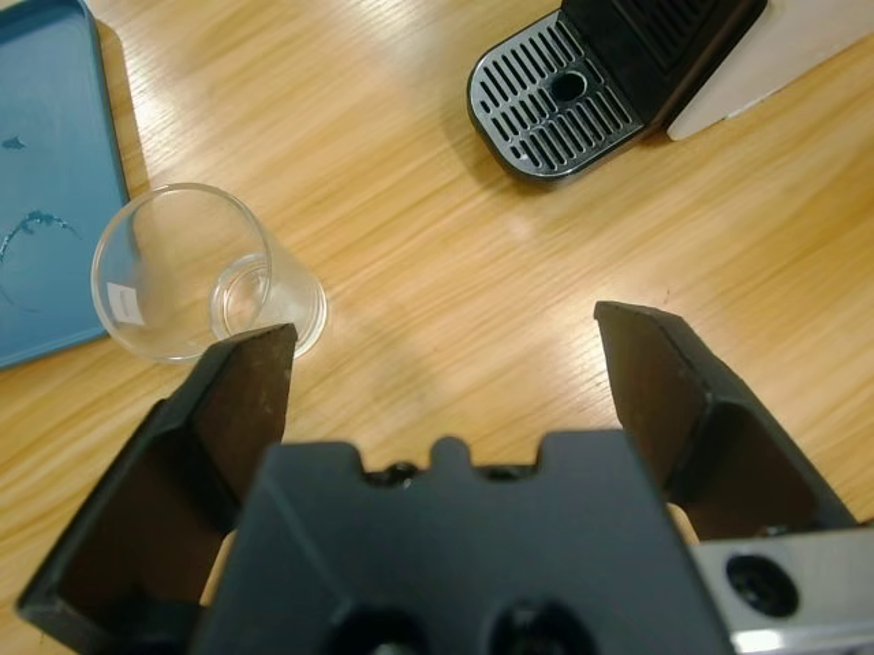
Measured in 3D, the distance from the blue tray at x=62, y=178 to the drip tray at x=548, y=108 is 29.6 cm.
Seen from the camera, the drip tray at x=548, y=108 lies at a depth of 21.9 cm.
Width-wise, the drip tray at x=548, y=108 comes in at 7.5 cm.
From the lens, the blue tray at x=62, y=178 is about 24.6 cm away.
